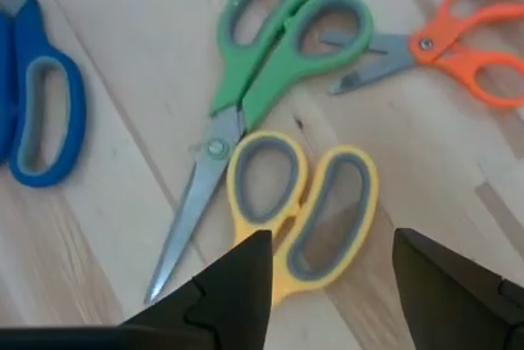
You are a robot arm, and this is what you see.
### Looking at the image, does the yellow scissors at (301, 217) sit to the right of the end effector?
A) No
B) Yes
A

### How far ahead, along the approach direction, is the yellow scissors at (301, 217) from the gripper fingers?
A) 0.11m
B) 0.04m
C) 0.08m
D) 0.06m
C

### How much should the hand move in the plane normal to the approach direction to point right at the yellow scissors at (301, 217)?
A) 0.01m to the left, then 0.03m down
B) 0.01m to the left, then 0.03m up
A

